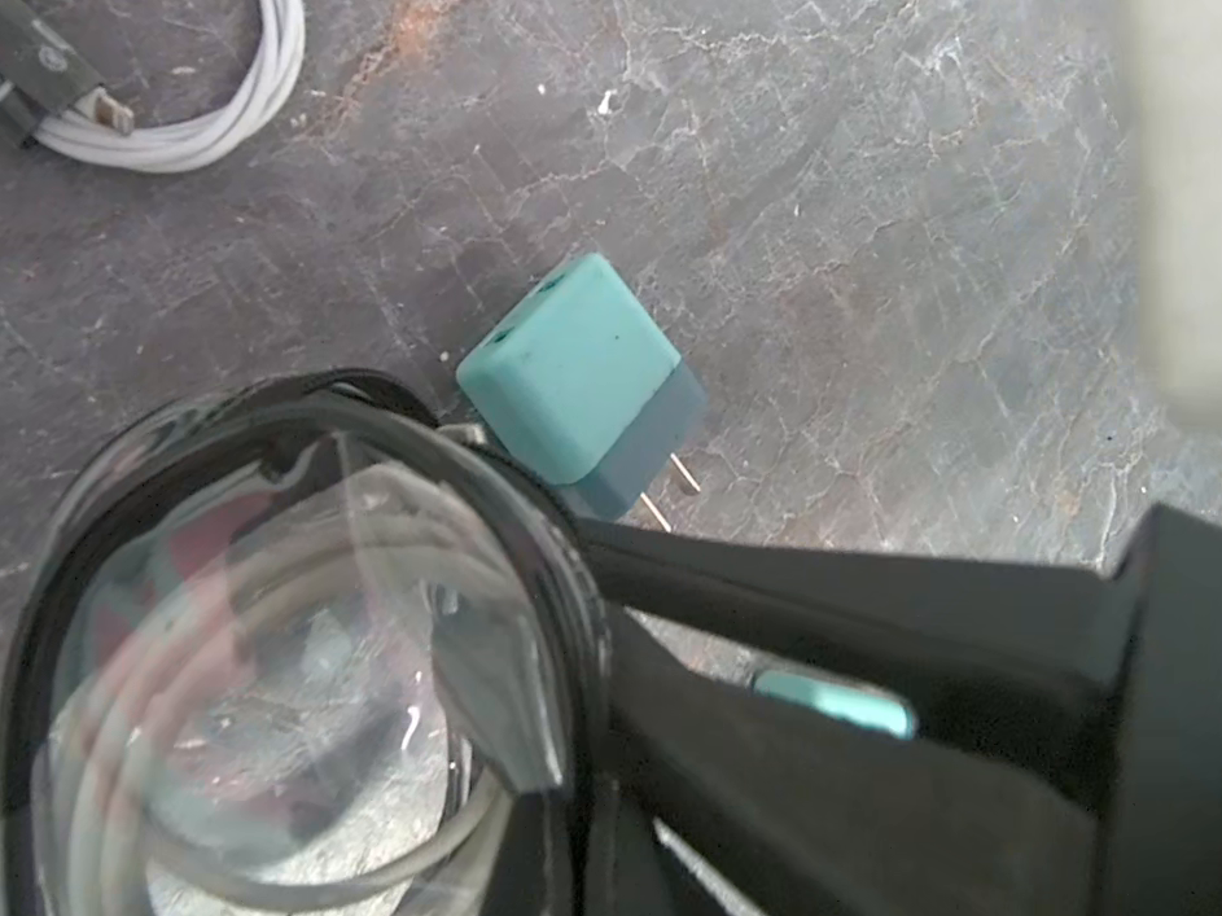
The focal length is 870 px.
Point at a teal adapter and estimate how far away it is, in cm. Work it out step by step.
Pixel: (578, 384)
Edge pixels: (513, 310), (663, 466)
Size in pixels = √((663 − 513)² + (466 − 310)²) = 216 px
Physical size ≈ 4.8 cm
Distance from the camera = focal length × physical size / size in pixels = 870 × 4.8 / 216 = 19.3 cm
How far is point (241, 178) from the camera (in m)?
0.186
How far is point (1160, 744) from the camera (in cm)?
8.3
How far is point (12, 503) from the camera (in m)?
0.159
